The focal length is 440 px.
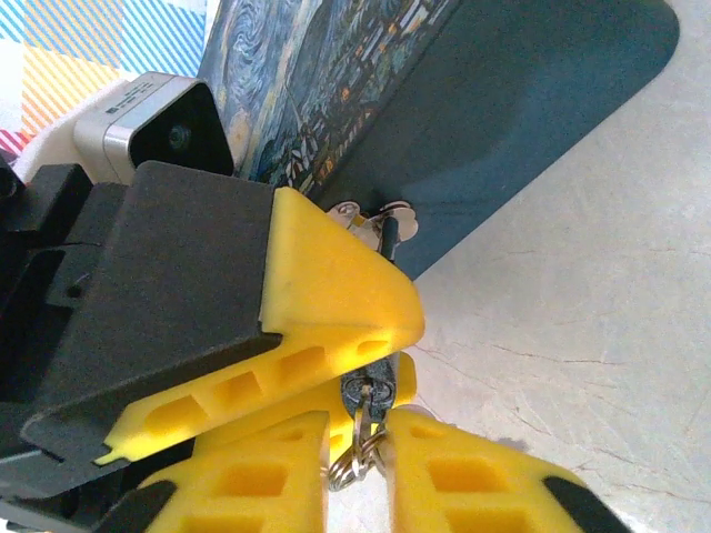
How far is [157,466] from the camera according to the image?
102 mm

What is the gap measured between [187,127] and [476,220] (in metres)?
0.10

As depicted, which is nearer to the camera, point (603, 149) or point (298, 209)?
point (298, 209)

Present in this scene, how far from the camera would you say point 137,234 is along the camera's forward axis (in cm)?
7.8

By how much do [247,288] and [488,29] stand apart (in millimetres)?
73

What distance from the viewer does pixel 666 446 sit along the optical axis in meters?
0.11

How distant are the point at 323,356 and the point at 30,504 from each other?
0.06 m

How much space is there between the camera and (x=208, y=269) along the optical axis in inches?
2.93

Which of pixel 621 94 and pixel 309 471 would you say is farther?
pixel 621 94

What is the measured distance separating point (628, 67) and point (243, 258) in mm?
108

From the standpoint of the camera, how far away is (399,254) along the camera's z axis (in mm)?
165

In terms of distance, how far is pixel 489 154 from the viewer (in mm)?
127

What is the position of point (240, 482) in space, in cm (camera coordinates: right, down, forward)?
(-1.8, 3.6, 7.2)

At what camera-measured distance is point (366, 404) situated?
96mm

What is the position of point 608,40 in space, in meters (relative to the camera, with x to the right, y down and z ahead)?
(0.061, -0.054, 0.102)

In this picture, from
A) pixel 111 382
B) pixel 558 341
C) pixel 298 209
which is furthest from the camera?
pixel 558 341

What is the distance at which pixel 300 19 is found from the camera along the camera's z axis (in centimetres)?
13.2
